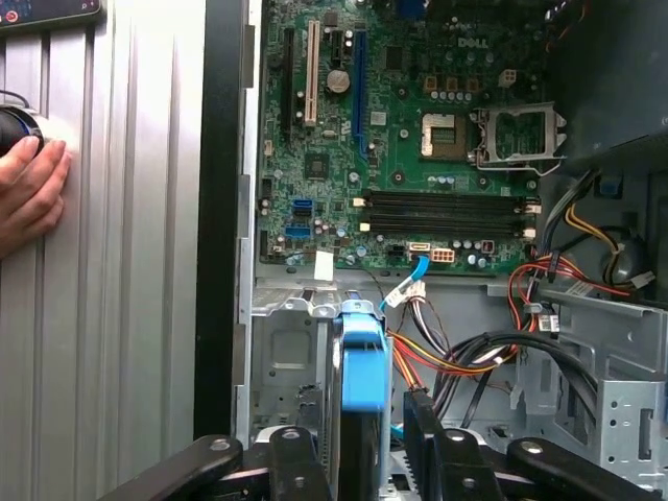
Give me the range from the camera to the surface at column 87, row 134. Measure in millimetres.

374 millimetres

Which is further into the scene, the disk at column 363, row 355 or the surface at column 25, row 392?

the surface at column 25, row 392

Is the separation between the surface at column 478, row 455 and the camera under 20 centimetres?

yes

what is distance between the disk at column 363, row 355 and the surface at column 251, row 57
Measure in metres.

0.162 metres

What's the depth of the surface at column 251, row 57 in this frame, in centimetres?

20.7 centimetres

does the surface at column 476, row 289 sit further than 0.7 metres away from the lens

no

